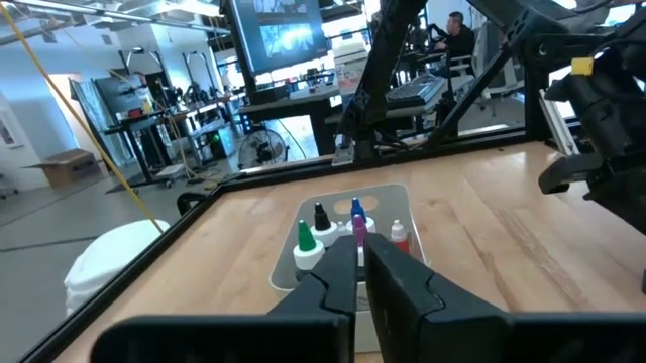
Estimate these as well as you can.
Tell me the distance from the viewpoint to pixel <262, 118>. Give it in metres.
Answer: 1.328 m
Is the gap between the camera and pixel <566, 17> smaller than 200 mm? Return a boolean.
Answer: false
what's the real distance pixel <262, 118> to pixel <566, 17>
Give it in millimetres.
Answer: 1095 mm
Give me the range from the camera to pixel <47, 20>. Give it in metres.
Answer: 4.310 m
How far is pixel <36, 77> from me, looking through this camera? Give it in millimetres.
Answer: 5118 mm
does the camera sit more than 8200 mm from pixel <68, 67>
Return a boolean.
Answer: false
